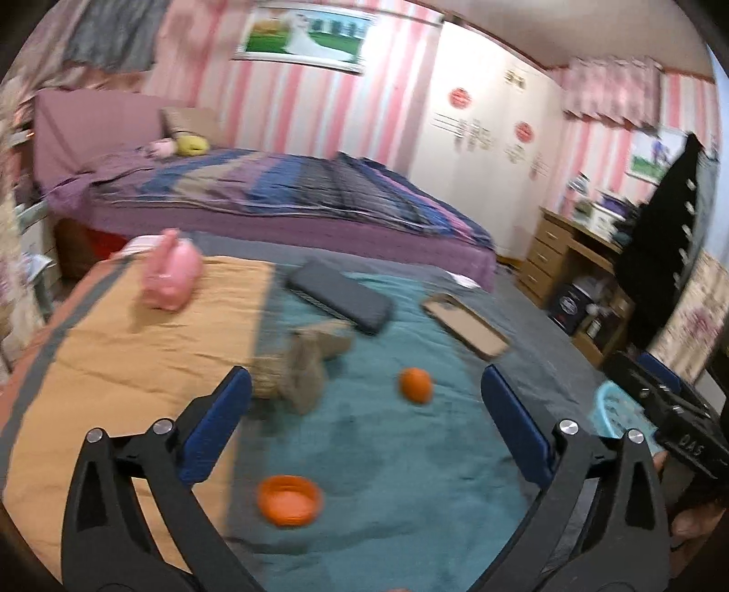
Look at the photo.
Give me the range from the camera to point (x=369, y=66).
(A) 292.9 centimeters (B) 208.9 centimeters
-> B
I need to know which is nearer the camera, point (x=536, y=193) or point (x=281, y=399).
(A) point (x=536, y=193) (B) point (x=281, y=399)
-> B
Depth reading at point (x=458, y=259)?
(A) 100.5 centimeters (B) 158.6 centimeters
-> A
